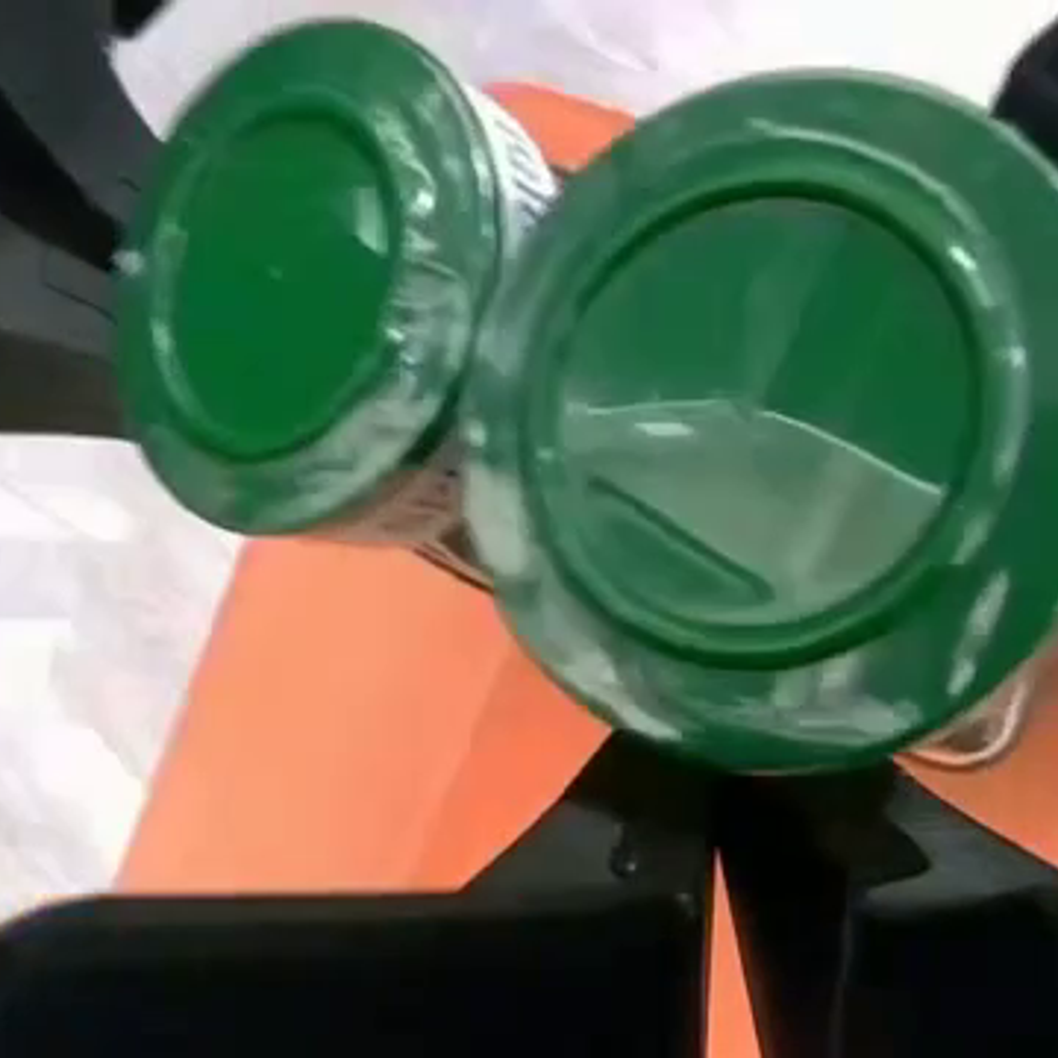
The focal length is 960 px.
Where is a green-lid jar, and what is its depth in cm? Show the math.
Position in the image: (809, 386)
Edges: (659, 740), (945, 96)
Size in pixels = sqrt((945 - 659)**2 + (740 - 96)**2) = 705 px
Physical size ~ 4.8 cm
Depth = focal length * physical size / size in pixels = 960 * 4.8 / 705 = 6.5 cm
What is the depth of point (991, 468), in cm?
6.1
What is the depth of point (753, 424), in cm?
6.5
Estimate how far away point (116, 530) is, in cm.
25.9
